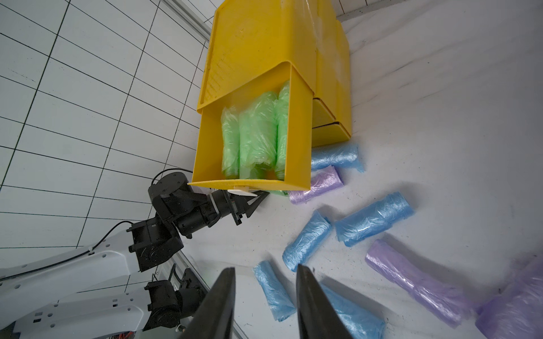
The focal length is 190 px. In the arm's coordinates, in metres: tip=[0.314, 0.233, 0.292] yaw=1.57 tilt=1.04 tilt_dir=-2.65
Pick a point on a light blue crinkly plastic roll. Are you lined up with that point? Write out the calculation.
Light blue crinkly plastic roll: pixel (280, 302)
Spot straight below the gripper: (373, 265)
Offset right in the picture ≈ -0.164 m
Offset up in the picture ≈ -0.062 m
Picture right, in the arm's axes = (cos(yaw), sin(yaw)) = (cos(1.57), sin(1.57)) = (0.001, 1.000)
Picture up, in the arm's axes = (-sin(yaw), cos(yaw)) = (-1.000, 0.001)
Move = offset right × picture right + offset up × picture up = -0.164 × (0.001, 1.000) + (-0.062) × (-1.000, 0.001) = (0.062, -0.164) m
Target = tip + move = (0.314, 0.233) + (0.062, -0.164) = (0.376, 0.069) m
Length of the move = √(0.062² + (-0.164)²) = 0.175 m
Lined up (within 0.02 m)? 0.175 ≥ 0.02, so no
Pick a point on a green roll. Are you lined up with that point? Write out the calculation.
Green roll: pixel (229, 117)
Spot straight below the gripper: (373, 265)
Offset right in the picture ≈ -0.140 m
Offset up in the picture ≈ 0.206 m
Picture right, in the arm's axes = (cos(yaw), sin(yaw)) = (cos(1.57), sin(1.57)) = (0.001, 1.000)
Picture up, in the arm's axes = (-sin(yaw), cos(yaw)) = (-1.000, 0.001)
Move = offset right × picture right + offset up × picture up = -0.140 × (0.001, 1.000) + 0.206 × (-1.000, 0.001) = (-0.206, -0.140) m
Target = tip + move = (0.314, 0.233) + (-0.206, -0.140) = (0.108, 0.093) m
Length of the move = √((-0.206)² + (-0.140)²) = 0.249 m
Lined up (within 0.02 m)? 0.249 ≥ 0.02, so no
